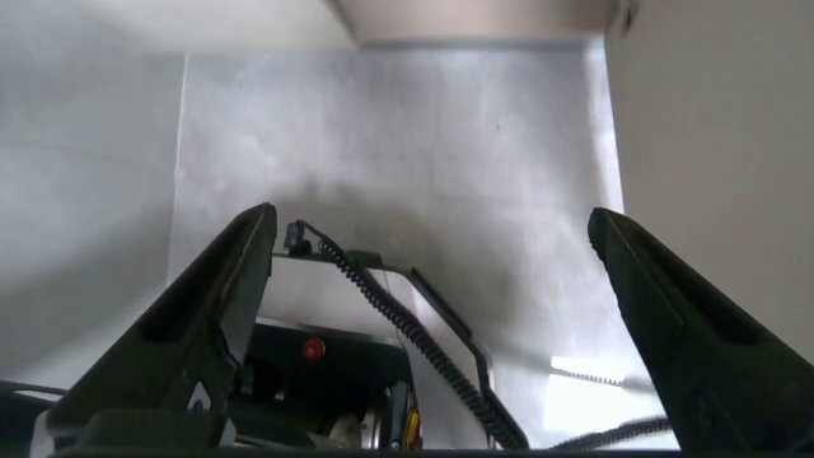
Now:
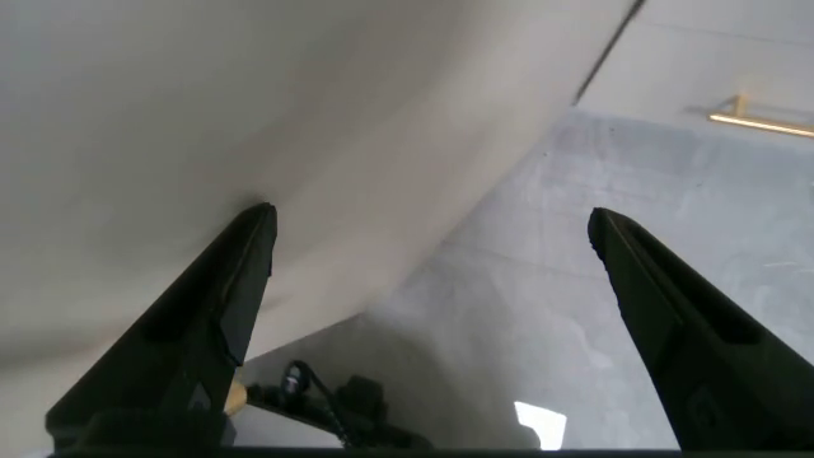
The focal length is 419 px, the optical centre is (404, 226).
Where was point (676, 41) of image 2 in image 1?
out of view
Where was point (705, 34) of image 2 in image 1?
out of view
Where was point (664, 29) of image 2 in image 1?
out of view
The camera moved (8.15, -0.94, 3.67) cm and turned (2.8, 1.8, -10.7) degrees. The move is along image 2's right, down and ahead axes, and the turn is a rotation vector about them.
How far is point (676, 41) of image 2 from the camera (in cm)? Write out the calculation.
In image 1: out of view, so can't triangulate
Depth by eye: about 39.3 cm
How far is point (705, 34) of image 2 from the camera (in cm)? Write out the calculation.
In image 1: out of view, so can't triangulate
Depth by eye: about 37.5 cm
